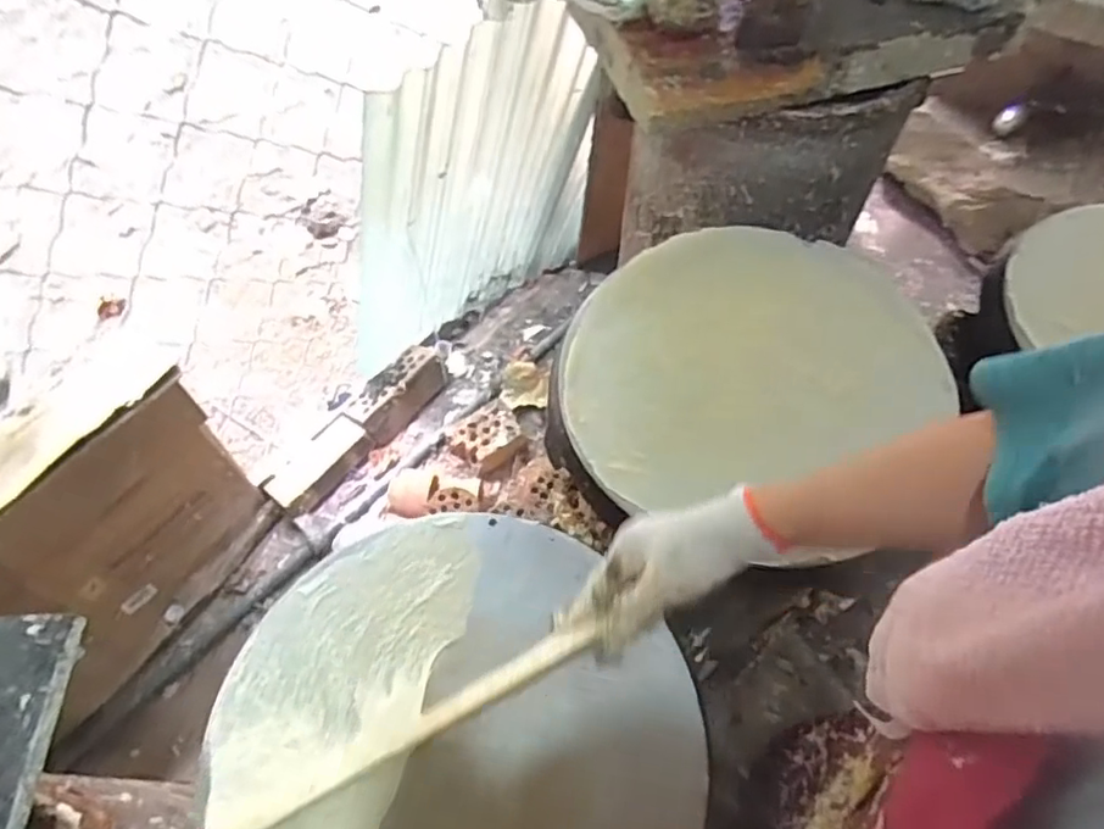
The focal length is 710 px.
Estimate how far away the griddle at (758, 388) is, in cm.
71.7
